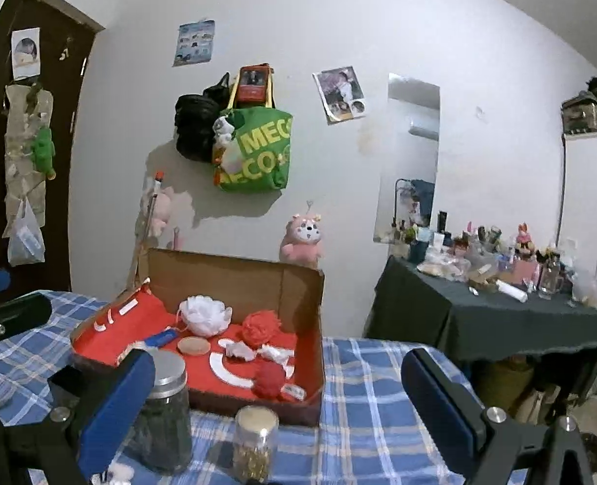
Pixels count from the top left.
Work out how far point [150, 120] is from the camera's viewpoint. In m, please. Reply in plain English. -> Estimated at 1.34 m.
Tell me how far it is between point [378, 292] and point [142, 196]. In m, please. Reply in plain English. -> Straight line: 1.32 m.
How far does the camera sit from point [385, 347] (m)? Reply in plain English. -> Maybe 0.54 m.
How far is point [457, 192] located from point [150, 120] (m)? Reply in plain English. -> roughly 1.64 m
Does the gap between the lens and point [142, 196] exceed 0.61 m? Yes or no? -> Yes.
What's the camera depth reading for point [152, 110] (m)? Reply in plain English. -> 1.33 m.
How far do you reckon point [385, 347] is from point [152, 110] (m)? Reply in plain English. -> That's roughly 1.52 m.
